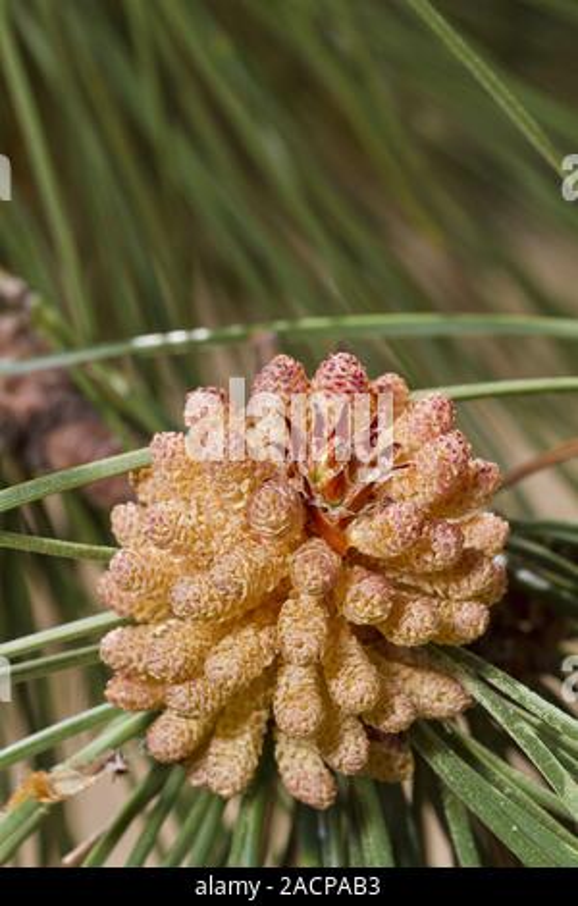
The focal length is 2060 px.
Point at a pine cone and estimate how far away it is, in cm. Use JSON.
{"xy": [301, 592], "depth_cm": 21.7}
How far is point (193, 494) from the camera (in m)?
0.22
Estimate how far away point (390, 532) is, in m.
0.21
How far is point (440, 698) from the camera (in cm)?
22.4
